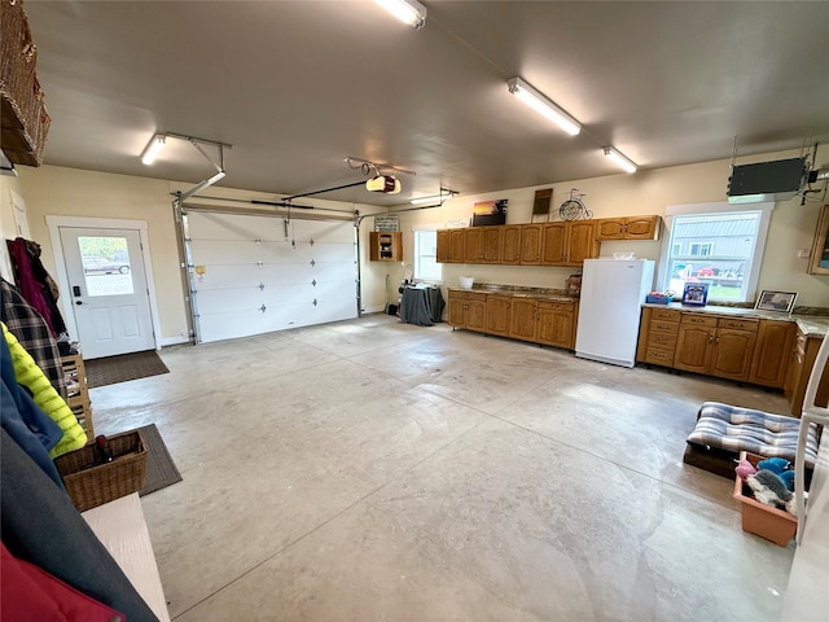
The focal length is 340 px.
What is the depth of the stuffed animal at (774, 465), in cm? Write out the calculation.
Edge pixels: (758, 461), (789, 469)
Actual size ~ 20.4 cm
Size in the image = sqrt((789 - 758)**2 + (469 - 461)**2) = 32 px
Distance from the camera = focal length * actual size / size in the image = 340 * 20.4 / 32 = 216.7 cm
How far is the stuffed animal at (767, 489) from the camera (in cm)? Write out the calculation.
Edge pixels: (746, 479), (794, 497)
Actual size ~ 29.7 cm
Size in the image = sqrt((794 - 746)**2 + (497 - 479)**2) = 51 px
Distance from the camera = focal length * actual size / size in the image = 340 * 29.7 / 51 = 198.0 cm
